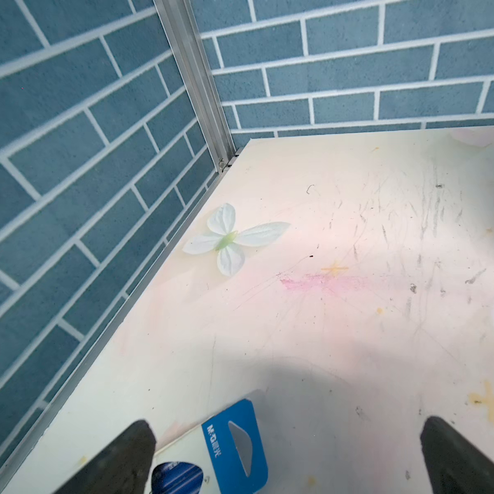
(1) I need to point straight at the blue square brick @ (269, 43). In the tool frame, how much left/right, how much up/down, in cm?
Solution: You'd move 2.3 centimeters to the left and 16.8 centimeters up.
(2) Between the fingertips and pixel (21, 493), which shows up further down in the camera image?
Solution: In the camera image, pixel (21, 493) appears further down.
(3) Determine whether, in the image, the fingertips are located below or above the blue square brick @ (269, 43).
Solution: The fingertips appear below the blue square brick @ (269, 43) in the image.
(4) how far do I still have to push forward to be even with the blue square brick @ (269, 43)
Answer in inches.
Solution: Roughly 15.5 inches ahead of the tips.
